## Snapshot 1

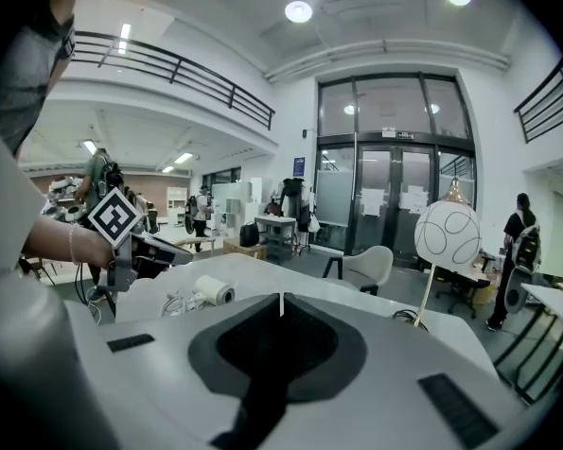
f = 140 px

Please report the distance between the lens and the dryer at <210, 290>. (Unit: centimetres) 37
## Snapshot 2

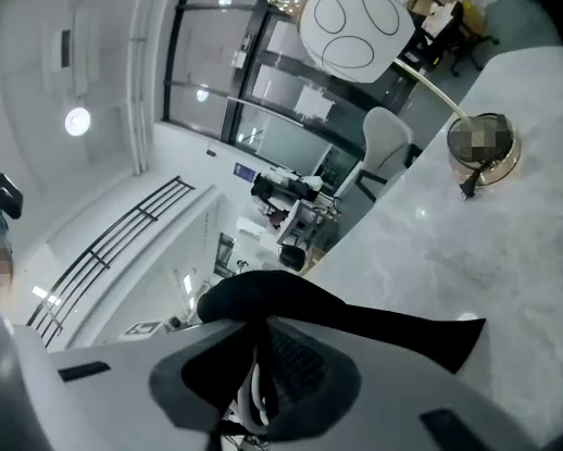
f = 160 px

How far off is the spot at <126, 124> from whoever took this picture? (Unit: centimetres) 252
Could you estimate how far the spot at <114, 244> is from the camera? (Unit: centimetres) 206
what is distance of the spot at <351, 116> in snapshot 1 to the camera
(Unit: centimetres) 261
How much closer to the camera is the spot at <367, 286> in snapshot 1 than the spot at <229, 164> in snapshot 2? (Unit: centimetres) 245
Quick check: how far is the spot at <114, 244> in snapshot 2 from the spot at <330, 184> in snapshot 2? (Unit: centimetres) 433
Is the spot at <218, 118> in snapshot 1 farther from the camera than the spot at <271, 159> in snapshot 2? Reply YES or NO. NO
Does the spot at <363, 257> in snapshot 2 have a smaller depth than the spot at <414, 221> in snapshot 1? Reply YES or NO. YES
